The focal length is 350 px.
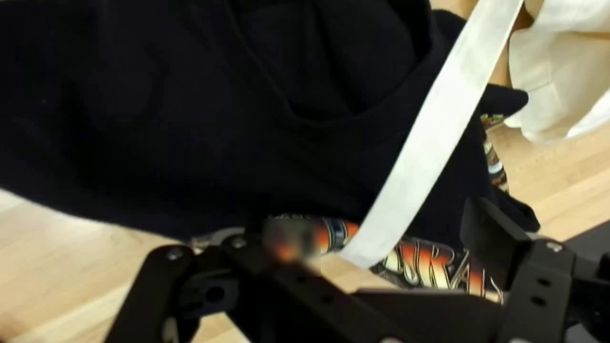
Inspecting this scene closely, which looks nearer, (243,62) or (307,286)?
(307,286)

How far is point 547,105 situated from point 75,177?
370mm

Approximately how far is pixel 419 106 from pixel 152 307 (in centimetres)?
16.9

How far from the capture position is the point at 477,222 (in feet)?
0.49

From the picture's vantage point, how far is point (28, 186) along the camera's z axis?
181 mm

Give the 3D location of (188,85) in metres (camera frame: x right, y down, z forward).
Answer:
(-0.067, -0.049, 0.199)

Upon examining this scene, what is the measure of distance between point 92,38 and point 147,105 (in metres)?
0.04

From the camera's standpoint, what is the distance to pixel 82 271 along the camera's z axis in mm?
305

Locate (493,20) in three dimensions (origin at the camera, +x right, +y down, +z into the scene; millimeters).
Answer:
(108, -86, 200)

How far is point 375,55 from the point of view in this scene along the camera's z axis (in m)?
0.19

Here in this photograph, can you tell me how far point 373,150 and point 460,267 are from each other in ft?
0.39

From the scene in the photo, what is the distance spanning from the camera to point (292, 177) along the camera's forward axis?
0.715 ft

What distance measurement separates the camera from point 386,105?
0.20 metres

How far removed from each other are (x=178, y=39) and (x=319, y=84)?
0.08m

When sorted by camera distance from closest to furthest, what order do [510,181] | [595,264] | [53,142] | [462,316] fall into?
[462,316], [595,264], [53,142], [510,181]

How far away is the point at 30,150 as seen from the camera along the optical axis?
0.18 meters

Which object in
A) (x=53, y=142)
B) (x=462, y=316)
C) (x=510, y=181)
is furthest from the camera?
(x=510, y=181)

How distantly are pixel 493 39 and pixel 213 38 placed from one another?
0.519 feet

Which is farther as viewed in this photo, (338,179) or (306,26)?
(338,179)

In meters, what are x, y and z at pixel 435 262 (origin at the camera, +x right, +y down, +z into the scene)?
(0.095, 0.066, 0.255)

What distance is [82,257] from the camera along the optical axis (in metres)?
0.30

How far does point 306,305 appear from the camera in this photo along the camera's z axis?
0.08m

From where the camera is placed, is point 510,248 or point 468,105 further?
point 468,105
